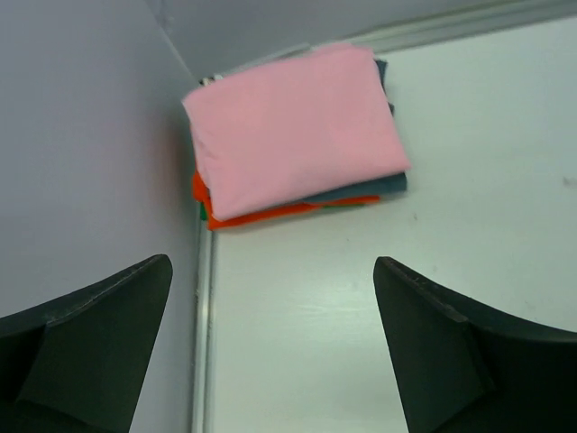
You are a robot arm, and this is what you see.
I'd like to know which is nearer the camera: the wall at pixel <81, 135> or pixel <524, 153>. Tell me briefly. The wall at pixel <81, 135> is in front.
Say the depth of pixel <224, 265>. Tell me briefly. I'd estimate 0.52 m.
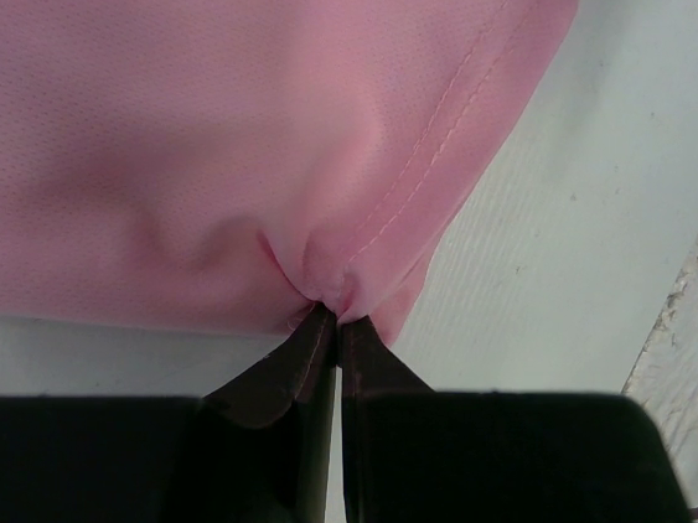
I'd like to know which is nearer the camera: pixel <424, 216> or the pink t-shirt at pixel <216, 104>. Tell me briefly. The pink t-shirt at pixel <216, 104> is in front.
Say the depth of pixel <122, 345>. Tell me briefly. I'd estimate 0.13 m.
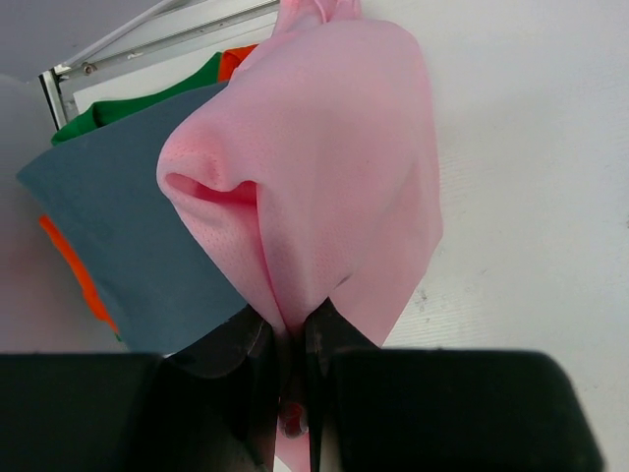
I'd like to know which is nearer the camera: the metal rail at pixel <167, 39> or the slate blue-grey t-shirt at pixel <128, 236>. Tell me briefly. The slate blue-grey t-shirt is in front.
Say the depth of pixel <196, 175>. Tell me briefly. I'd estimate 0.09 m.
